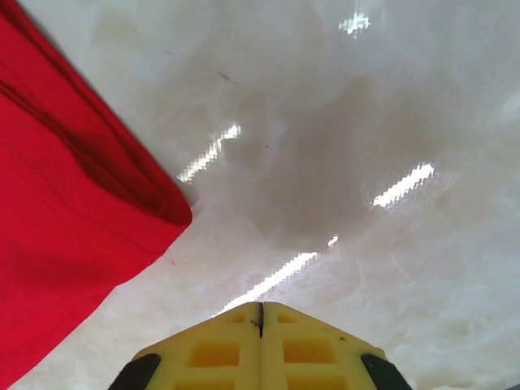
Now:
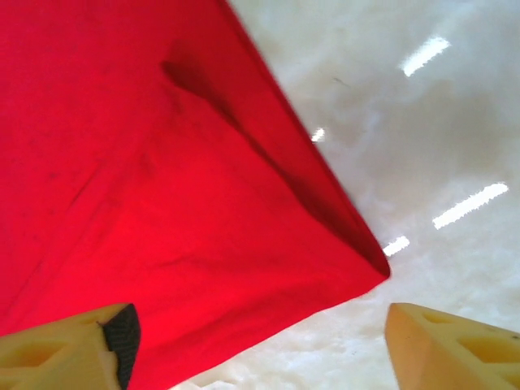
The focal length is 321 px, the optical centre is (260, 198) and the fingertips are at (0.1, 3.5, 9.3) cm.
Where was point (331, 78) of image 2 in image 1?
[216, 73]
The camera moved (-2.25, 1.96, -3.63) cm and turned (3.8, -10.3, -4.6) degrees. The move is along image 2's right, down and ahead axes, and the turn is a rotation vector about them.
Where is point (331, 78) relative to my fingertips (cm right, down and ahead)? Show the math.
In image 1: (216, 73)
Lens distortion: small
Corrected for the turn = (216, 73) rotated by (-3.8, 10.3, 4.6) degrees = (283, 97)
Disparity in x = 283 - 331 = -48 px
Pixels from centre = 283 - 260 = 23 px
Depth = (focal length * move right - pixels from centre * move ahead) / disparity = (321 * (-2.25) - 23 * (-3.63)) / (-48) = (-722.25 - (-83.49)) / (-48) = -638.76 / (-48) = 13.3 cm
Right of the camera = (x - centre x) * depth / focal length = (331 - 260) * 13.3 / 321 = 2.9 cm
Down from the camera = (y - centre y) * depth / focal length = (78 - 198) * 13.3 / 321 = -5.0 cm
Offset = (right, down, depth) - fingertips = (2.9, -5.0, 13.3) - (0.1, 3.5, 9.3) = (2.8, -8.5, 4.0) cm
Between the fingers? no
